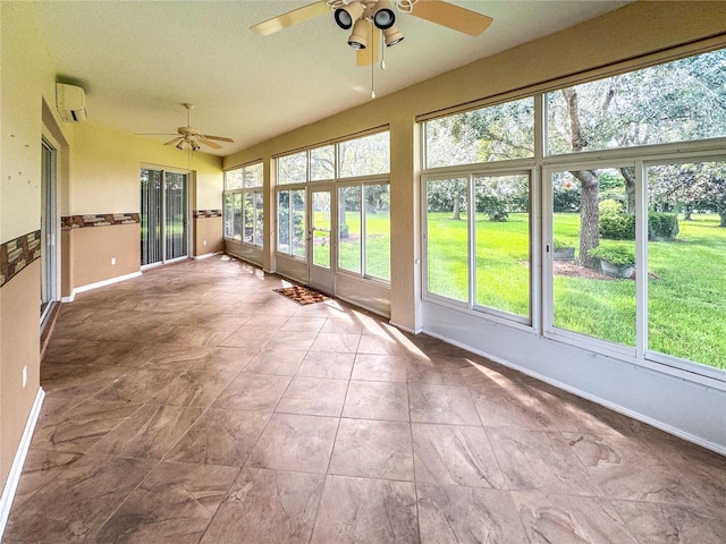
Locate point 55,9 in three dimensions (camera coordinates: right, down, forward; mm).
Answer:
(-2342, -1997, 2684)

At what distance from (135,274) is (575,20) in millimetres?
8133

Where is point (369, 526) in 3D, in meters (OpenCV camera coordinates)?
(0.03, 1.16, 1.61)

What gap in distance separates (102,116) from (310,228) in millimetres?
3744

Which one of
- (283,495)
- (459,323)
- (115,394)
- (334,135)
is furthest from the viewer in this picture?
(334,135)

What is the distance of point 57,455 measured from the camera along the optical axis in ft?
6.73

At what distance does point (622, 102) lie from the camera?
2.54 m

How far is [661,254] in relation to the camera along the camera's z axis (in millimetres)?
2441

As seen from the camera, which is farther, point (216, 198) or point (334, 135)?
point (216, 198)

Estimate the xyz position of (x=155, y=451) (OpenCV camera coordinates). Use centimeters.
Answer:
(-123, 107, 210)

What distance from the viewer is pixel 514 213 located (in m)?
3.29

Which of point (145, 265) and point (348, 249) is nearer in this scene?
point (348, 249)

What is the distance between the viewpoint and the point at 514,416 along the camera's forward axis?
8.20ft

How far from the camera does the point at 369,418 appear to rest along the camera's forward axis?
246 cm

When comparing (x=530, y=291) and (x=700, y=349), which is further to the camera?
(x=530, y=291)

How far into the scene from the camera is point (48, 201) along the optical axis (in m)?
4.92

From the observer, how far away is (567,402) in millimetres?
2699

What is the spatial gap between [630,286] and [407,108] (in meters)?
2.87

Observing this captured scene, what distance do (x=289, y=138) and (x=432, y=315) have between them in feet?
14.8

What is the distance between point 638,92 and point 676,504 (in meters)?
2.55

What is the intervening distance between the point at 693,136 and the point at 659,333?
51.6 inches

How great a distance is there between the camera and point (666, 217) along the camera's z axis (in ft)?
7.88

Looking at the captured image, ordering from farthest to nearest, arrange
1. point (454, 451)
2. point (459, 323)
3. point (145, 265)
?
point (145, 265), point (459, 323), point (454, 451)
